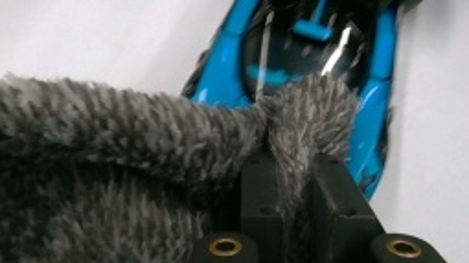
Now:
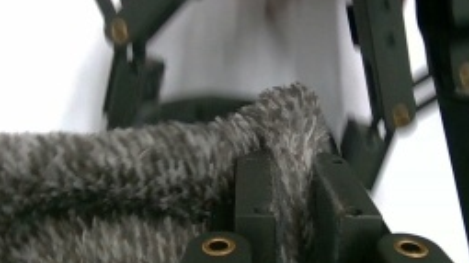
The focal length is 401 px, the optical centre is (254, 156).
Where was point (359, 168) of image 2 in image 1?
out of view
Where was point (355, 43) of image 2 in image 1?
moved
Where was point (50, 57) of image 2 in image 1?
out of view
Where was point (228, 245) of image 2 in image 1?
on the gripper
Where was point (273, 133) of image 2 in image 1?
moved
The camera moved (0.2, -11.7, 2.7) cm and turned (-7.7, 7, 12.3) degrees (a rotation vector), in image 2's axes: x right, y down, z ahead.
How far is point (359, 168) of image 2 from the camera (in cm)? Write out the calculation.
Match in image 1: out of view, so can't triangulate
Depth ≈ 12.7 cm
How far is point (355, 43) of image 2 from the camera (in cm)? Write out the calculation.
Match in image 1: it moved, so can't triangulate
Depth ≈ 12.7 cm
